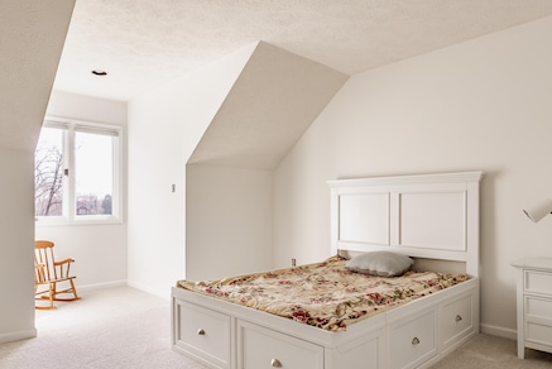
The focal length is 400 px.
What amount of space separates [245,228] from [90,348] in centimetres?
228

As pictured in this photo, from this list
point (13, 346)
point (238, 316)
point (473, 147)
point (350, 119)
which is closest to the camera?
point (238, 316)

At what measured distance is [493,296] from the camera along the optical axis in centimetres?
345

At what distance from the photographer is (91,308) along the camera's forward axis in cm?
409

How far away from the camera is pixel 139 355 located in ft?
9.24

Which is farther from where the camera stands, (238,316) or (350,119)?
(350,119)

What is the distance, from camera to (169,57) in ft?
12.6

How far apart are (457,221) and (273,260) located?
235cm

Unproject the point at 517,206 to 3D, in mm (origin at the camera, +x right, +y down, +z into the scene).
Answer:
(1933, 185, 3356)

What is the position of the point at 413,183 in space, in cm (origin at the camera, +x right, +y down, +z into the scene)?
(126, 0, 379)

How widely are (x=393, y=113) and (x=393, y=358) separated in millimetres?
2496

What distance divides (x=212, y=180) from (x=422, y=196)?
7.30ft

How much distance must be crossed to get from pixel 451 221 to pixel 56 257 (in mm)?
4368

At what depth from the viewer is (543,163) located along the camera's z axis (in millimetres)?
3245

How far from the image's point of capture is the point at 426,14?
3138mm

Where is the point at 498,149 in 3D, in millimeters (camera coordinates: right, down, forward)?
(1832, -281, 3465)

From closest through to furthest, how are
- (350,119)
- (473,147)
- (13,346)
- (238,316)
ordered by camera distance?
1. (238,316)
2. (13,346)
3. (473,147)
4. (350,119)

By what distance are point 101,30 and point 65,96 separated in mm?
2007

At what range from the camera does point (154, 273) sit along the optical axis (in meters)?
4.74

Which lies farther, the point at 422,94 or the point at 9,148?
the point at 422,94

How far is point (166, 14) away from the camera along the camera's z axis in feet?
9.79

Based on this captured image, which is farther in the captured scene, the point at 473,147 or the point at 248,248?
the point at 248,248

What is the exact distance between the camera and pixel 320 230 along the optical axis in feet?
15.3
